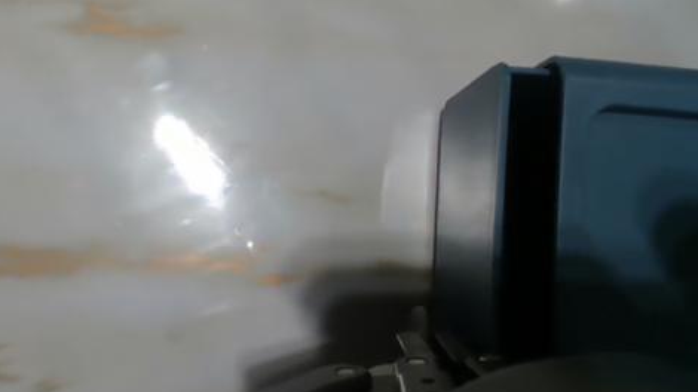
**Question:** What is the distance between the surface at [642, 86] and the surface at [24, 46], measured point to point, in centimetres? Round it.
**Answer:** 22

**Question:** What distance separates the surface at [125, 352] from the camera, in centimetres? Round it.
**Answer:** 25

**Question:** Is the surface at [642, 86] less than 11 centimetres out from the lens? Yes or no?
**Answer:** No.

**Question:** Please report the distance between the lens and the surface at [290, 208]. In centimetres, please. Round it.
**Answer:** 27

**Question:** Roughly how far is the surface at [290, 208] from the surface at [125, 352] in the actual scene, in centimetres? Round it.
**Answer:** 8

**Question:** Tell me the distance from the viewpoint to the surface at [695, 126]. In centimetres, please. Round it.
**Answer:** 20

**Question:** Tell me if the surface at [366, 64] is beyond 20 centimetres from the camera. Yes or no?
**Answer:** Yes.

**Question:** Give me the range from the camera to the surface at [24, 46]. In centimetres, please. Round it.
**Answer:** 25

